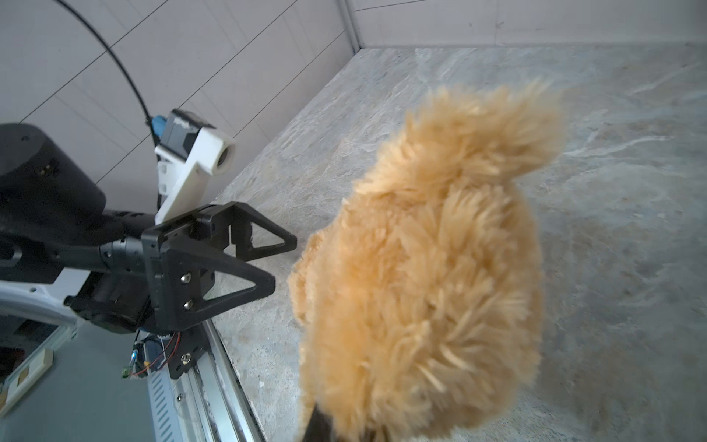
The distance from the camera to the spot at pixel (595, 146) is 309 millimeters.
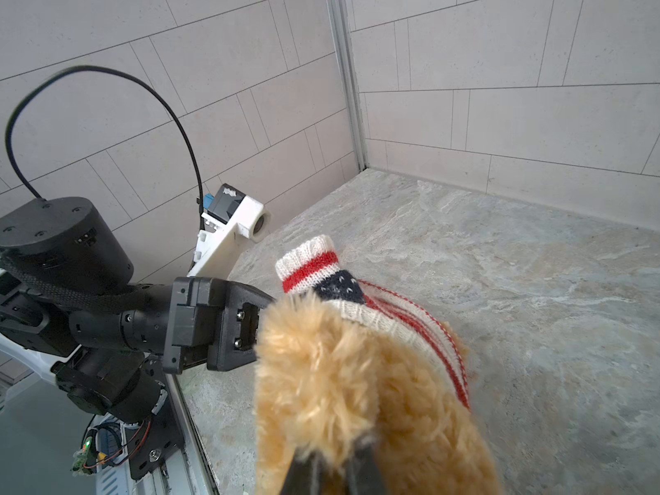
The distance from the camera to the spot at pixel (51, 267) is 203 millimeters.
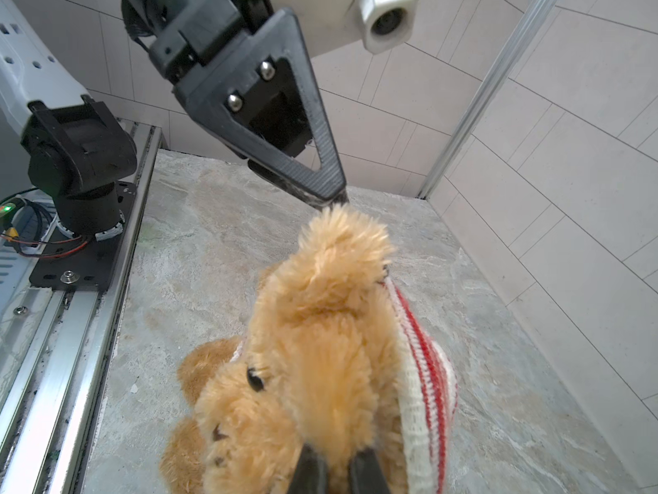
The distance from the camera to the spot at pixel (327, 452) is 64 millimeters.
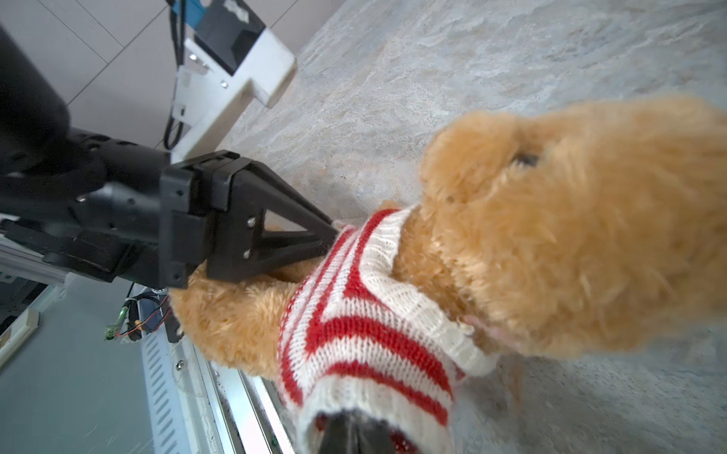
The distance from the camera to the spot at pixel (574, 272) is 79 millimeters.
